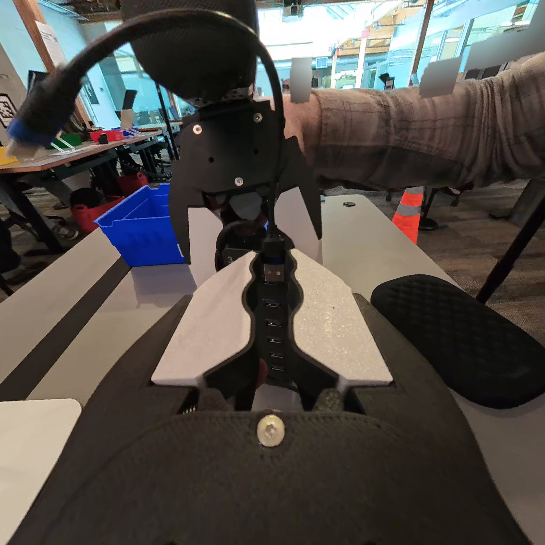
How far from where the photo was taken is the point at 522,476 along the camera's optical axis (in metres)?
0.181

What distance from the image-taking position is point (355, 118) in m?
0.225

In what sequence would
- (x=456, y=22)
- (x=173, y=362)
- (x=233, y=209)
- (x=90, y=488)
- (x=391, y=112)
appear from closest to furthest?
1. (x=90, y=488)
2. (x=173, y=362)
3. (x=233, y=209)
4. (x=391, y=112)
5. (x=456, y=22)

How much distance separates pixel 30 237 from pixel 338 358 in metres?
3.457

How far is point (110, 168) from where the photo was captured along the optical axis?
279.9cm

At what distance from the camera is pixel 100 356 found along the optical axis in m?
0.295

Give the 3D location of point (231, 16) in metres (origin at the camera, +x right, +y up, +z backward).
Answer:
(-0.013, 0.078, -0.069)

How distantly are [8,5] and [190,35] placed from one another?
802.1 centimetres

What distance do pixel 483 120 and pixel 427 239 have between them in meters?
1.951

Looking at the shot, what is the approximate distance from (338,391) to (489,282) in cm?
84.4

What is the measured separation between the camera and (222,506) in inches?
1.56

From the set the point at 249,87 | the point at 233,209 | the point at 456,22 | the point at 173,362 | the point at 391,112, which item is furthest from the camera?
the point at 456,22

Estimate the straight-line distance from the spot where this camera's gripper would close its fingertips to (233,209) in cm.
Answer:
6.0

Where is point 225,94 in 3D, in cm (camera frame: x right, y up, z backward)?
(-2.4, 9.2, -11.9)

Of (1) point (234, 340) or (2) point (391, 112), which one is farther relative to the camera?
(2) point (391, 112)

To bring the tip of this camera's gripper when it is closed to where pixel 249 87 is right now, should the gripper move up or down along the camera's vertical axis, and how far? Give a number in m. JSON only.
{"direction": "up", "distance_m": 0.085}

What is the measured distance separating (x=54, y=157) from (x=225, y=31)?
263.0 centimetres

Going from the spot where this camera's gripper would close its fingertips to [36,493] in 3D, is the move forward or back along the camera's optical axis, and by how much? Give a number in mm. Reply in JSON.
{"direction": "forward", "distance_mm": 45}

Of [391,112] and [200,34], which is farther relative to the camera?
[391,112]

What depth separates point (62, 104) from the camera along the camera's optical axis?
0.069 meters

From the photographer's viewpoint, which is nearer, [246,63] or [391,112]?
[246,63]

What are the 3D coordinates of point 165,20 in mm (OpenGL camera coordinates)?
(-31, 73, -66)

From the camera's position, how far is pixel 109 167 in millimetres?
2785

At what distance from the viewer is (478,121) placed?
23.4 cm

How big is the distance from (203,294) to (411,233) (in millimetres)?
1512

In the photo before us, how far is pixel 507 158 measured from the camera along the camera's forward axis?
0.805 feet

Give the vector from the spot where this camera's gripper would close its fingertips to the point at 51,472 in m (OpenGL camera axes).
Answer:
(-0.193, -0.185, -0.057)
